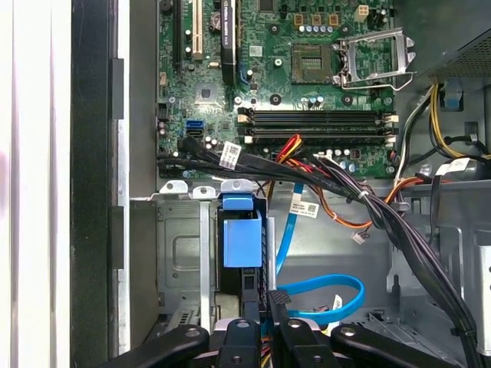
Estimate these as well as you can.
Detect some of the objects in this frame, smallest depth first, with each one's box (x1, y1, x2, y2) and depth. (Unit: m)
blue plastic latch: [222, 193, 253, 211], 0.165 m
blue plastic latch: [223, 211, 262, 268], 0.167 m
black cable bundle: [159, 138, 491, 368], 0.208 m
yellow power cable: [430, 85, 491, 159], 0.296 m
green motherboard: [157, 0, 394, 178], 0.314 m
blue plastic latch: [443, 78, 463, 111], 0.329 m

